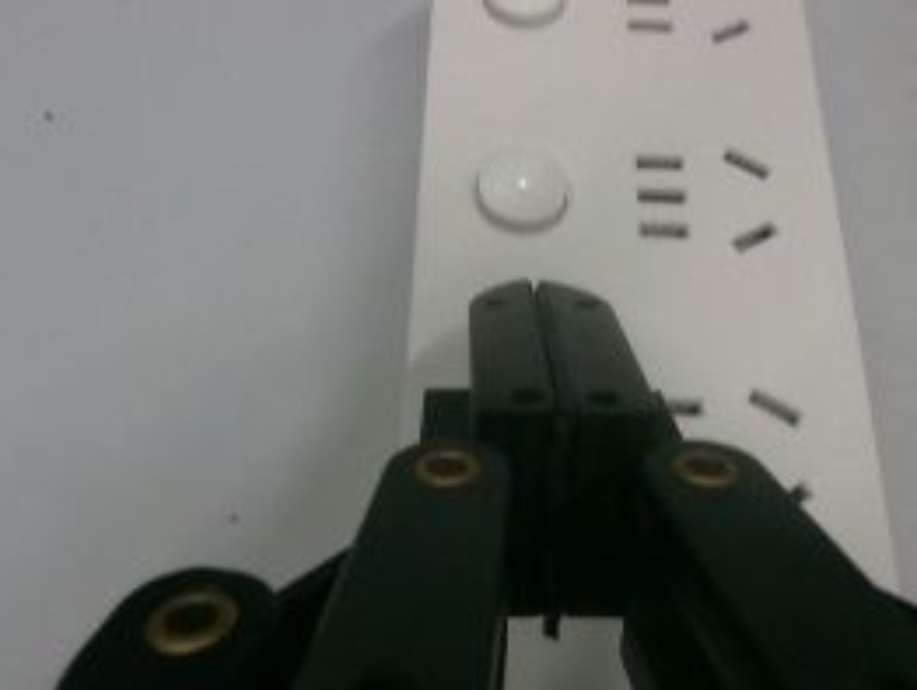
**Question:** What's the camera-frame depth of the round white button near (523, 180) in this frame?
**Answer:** It's 12.2 centimeters away.

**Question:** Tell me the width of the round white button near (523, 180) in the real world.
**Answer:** That'd be about 1.5 centimeters.

